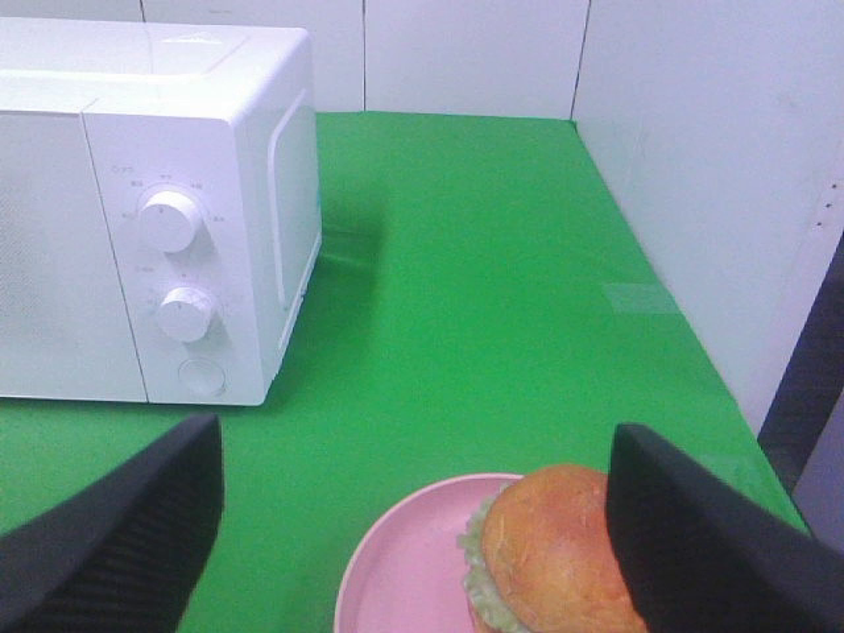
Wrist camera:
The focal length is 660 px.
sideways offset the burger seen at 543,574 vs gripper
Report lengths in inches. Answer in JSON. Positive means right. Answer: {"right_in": 2}
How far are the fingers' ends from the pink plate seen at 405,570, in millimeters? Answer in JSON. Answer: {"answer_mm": 321}
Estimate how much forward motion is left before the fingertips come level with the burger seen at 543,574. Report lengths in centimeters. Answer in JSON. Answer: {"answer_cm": 14}
